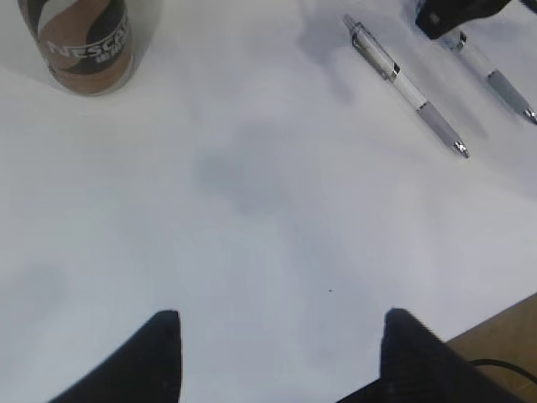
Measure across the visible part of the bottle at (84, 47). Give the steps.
Real span ~ 5.5 cm
Edge pixels: (38, 47), (131, 47)
Span in the image = 131 - 38 = 93 px
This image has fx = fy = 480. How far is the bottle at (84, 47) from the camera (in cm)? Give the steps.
Depth = focal length * real span / span in the image = 480 * 5.5 / 93 = 28.4 cm
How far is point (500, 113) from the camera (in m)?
0.403
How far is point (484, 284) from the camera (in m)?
0.370
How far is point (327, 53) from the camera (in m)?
0.380
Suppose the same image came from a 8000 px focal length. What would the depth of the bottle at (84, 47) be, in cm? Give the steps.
Depth = focal length * real span / span in the image = 8000 * 5.5 / 93 = 473.1 cm
